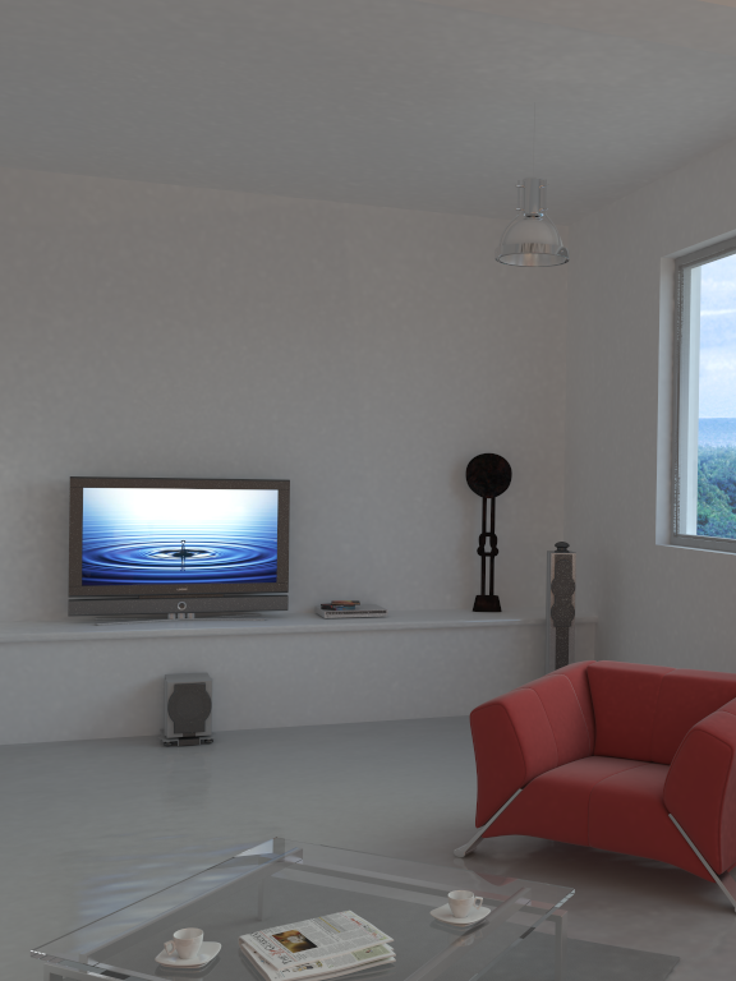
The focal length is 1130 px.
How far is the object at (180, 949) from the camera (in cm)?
304.2
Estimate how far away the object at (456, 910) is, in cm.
335.7
